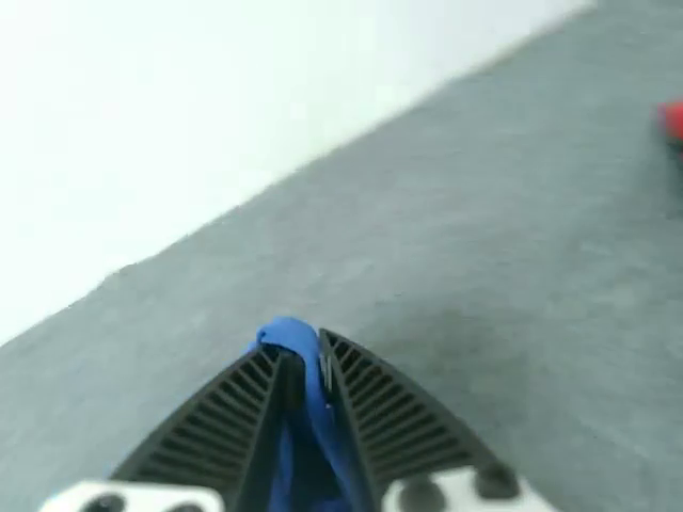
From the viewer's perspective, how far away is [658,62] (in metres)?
0.48

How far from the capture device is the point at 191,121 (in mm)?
471

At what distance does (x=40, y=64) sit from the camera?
0.39m

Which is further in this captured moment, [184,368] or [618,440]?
[184,368]

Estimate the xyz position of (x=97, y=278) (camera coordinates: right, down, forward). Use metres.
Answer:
(-0.262, 0.023, 0.523)

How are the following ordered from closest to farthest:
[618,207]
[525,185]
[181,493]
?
[181,493], [618,207], [525,185]

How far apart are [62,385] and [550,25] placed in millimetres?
652

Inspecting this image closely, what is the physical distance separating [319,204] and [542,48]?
12.23 inches

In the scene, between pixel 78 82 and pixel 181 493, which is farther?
pixel 78 82

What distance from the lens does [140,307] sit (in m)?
0.48

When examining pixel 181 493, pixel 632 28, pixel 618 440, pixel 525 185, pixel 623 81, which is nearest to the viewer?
pixel 181 493

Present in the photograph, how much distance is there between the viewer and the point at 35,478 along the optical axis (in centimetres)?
40.3

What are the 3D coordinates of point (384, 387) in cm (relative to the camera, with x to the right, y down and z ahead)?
(1.0, 2.8, 10.4)

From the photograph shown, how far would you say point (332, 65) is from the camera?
0.51 metres

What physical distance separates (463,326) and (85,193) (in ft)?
1.22

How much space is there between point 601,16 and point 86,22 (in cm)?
53.1

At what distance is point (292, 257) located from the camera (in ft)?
1.53

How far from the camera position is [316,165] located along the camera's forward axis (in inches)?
21.23

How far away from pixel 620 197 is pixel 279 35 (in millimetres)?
341

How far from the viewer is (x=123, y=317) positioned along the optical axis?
48.4 cm

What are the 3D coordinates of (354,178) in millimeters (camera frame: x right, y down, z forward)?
(16, -83, 508)

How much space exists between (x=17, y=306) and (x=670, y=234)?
603 mm

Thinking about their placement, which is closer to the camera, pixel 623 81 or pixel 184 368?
pixel 184 368
